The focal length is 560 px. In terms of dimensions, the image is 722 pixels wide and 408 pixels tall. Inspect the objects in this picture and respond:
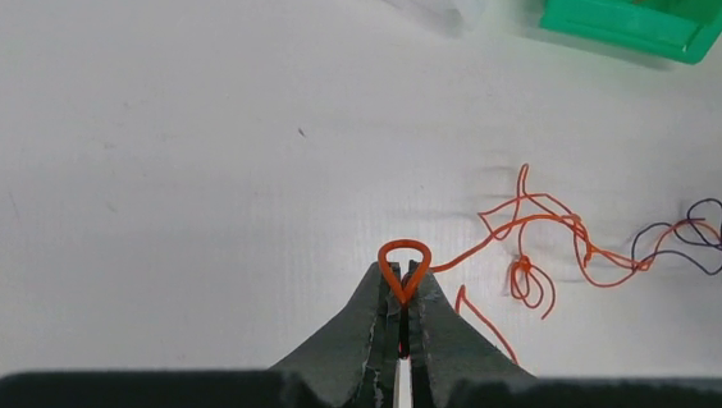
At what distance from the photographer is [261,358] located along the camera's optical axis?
370 millimetres

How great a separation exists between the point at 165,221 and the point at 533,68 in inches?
10.82

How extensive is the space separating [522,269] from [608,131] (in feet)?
0.397

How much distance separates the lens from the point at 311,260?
376 mm

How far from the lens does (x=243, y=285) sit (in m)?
0.373

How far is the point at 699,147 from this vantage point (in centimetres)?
39.5

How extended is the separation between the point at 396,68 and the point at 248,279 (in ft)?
0.574

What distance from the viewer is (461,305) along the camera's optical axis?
1.240 feet

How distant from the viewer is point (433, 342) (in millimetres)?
88

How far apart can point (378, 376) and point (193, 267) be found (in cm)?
31.4

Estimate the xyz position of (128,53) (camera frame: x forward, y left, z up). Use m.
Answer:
(0.381, 0.152, 0.100)

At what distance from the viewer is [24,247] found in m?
0.369

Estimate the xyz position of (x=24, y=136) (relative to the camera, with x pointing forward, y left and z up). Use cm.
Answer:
(37.4, 21.4, 4.3)

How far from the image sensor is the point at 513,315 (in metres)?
0.379

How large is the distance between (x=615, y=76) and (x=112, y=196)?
0.361 metres

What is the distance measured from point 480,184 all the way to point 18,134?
30.4 cm

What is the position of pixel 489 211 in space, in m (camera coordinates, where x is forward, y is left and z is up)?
(0.384, -0.091, -0.005)

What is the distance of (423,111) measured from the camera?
0.387 metres
